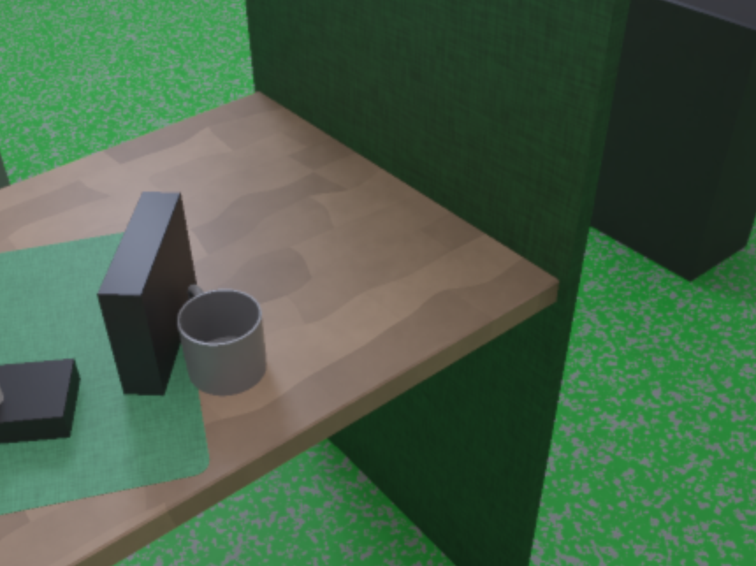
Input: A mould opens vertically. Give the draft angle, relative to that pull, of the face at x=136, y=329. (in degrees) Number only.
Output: 0
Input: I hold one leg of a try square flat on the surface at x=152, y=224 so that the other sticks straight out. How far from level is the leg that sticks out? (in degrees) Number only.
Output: 90
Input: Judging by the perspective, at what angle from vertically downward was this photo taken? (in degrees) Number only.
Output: 51
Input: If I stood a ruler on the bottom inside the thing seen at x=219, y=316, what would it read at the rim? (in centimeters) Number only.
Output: 5.7
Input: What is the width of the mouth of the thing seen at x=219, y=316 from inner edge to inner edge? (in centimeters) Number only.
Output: 7.1
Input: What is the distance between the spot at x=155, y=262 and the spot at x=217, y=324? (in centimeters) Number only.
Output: 10.2
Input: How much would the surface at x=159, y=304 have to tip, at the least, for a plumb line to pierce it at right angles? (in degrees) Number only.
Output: 90
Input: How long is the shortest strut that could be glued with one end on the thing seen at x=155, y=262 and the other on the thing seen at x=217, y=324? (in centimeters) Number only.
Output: 0.6
